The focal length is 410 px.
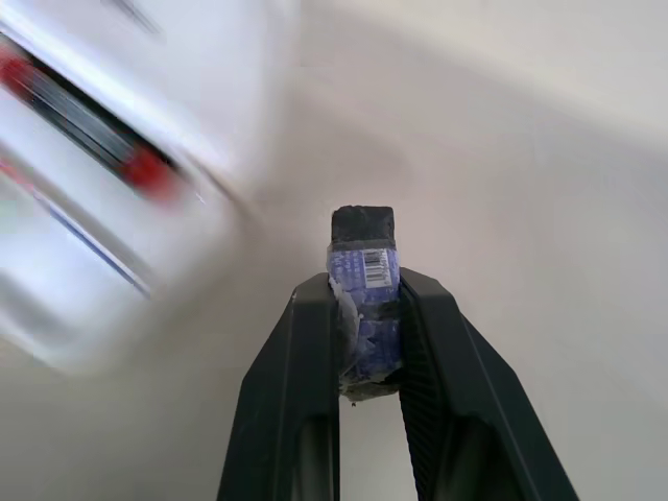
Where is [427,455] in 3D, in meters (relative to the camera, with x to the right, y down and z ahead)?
(0.016, 0.033, 0.066)

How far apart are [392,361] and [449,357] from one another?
17mm

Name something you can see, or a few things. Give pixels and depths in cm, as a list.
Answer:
- small dark block (362, 307): 8.3 cm

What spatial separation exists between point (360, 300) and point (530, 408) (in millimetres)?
35

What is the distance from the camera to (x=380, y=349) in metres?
0.08

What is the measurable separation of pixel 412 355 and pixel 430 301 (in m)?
0.01

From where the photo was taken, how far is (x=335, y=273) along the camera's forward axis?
0.09 m

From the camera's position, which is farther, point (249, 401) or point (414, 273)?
point (414, 273)

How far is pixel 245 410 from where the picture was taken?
0.197 ft

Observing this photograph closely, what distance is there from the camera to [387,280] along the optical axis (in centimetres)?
8.5

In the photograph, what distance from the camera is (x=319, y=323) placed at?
0.229 feet

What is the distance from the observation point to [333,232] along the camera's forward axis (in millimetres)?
95

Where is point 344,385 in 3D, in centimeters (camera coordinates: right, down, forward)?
(0.3, 2.7, 8.2)

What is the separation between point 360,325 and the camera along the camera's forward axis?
8.1cm

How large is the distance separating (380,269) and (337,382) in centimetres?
3.1

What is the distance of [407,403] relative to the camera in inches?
2.97

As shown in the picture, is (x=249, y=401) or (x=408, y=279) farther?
(x=408, y=279)
